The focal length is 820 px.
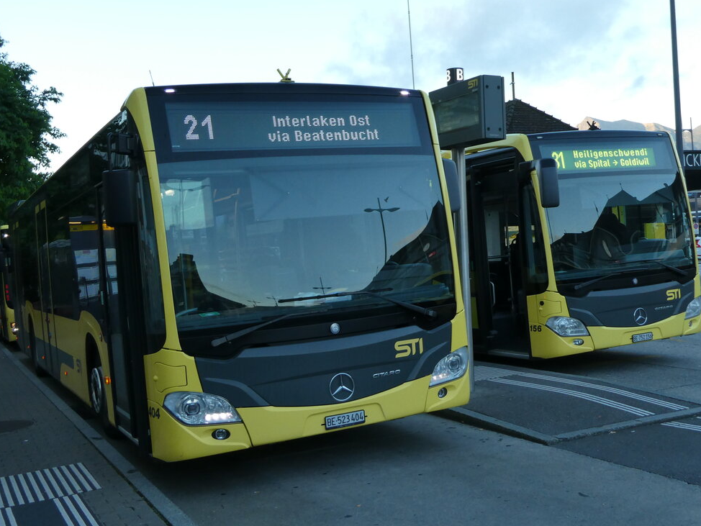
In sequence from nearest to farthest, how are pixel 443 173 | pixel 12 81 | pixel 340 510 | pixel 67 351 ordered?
pixel 340 510 < pixel 443 173 < pixel 67 351 < pixel 12 81

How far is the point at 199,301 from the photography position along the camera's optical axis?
18.8 feet

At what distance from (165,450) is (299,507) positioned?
1042 millimetres

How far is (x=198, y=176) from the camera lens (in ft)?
19.2

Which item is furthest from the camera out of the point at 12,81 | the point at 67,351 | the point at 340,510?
the point at 12,81

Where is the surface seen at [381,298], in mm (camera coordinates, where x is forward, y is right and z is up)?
(6251, 233, -268)

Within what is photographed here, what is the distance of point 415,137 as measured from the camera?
22.0 feet

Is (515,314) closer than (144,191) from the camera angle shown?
No

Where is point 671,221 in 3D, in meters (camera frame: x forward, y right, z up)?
(10.73, 4.21, 0.55)

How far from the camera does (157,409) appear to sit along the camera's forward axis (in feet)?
19.2

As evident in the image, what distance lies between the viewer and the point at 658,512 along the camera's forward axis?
5019mm

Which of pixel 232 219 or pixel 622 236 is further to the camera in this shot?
pixel 622 236

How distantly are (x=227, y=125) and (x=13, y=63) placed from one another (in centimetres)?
2467

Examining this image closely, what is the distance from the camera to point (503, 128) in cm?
832

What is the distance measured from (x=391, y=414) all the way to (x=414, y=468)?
19.9 inches

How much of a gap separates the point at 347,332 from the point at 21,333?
1163 cm

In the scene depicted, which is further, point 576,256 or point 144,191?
point 576,256

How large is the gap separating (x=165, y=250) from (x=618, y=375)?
258 inches

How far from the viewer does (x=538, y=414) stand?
303 inches

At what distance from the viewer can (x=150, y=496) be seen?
6094 mm

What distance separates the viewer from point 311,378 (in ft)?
19.6

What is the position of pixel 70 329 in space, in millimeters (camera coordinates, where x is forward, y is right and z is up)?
(9528, -3237, -766)

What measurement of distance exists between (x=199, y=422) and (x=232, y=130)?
6.91 ft
